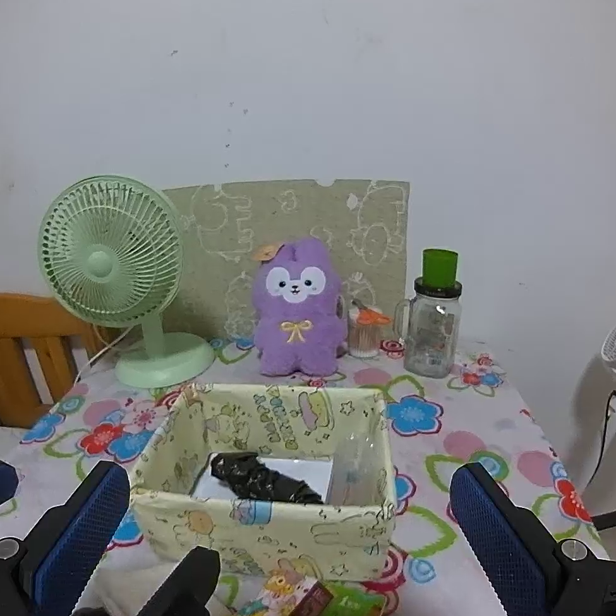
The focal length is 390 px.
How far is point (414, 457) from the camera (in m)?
0.411
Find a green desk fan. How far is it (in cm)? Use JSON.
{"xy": [115, 257], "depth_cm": 44.5}
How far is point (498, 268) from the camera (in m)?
0.619
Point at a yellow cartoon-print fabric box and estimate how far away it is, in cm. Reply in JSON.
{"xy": [267, 532], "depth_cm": 25.1}
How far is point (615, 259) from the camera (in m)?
0.565
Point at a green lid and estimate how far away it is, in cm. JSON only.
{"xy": [440, 268], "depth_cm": 50.4}
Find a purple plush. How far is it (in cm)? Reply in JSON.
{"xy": [299, 311], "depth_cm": 57.1}
